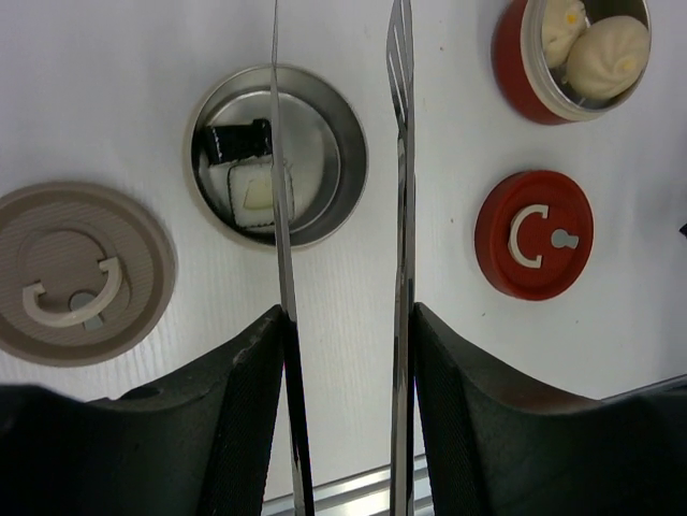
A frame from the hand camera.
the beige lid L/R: Left
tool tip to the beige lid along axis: 3.3 in
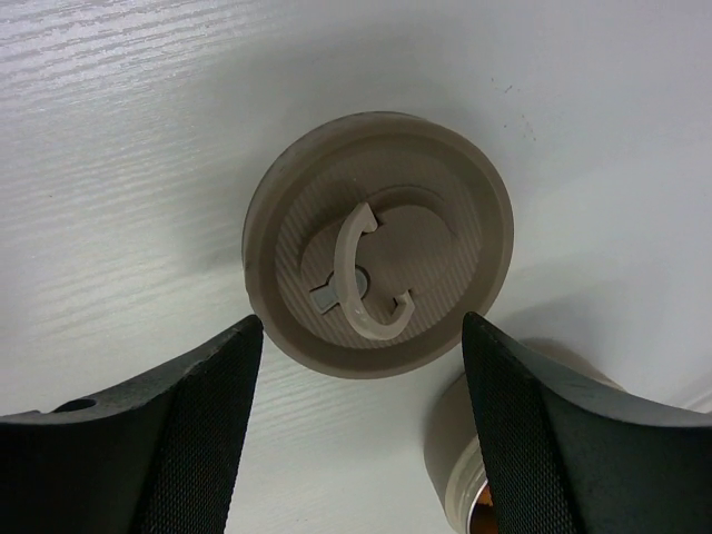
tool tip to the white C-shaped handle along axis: 1.5 in
